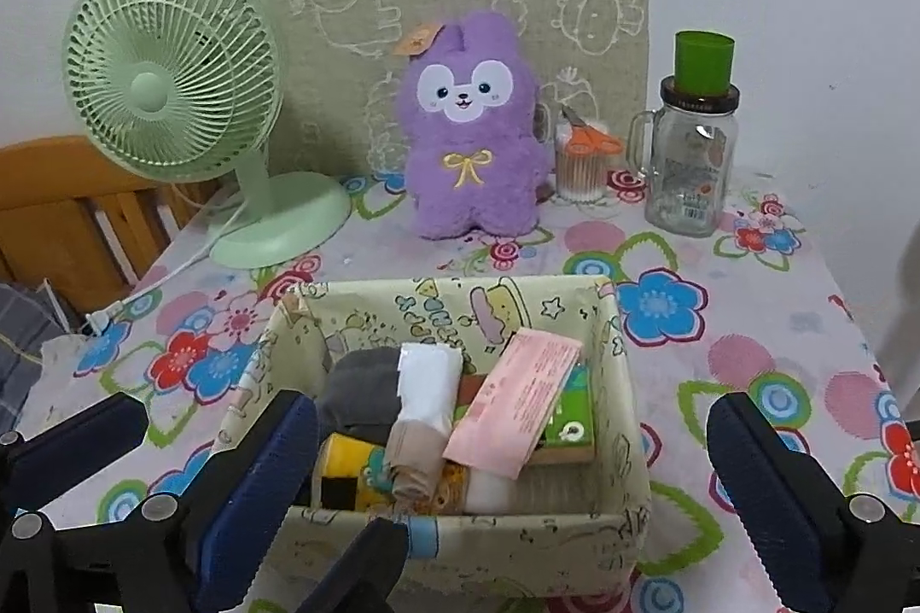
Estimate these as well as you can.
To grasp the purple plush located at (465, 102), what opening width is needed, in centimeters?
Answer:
12.0 cm
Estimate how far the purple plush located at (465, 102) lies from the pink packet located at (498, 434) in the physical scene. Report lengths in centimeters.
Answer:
32.2 cm
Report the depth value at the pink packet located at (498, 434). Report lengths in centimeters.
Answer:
24.2 cm
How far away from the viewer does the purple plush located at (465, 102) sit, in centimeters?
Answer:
46.9 cm
